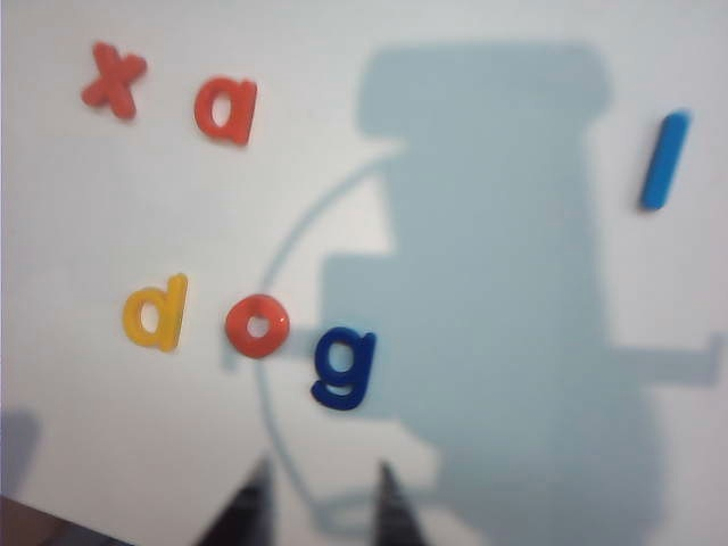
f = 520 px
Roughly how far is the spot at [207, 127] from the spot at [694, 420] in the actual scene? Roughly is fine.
It's about 21 cm.
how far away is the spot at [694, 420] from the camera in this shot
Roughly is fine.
It's roughly 19 cm from the lens.
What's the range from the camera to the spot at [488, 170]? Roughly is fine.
It's 19 cm away.
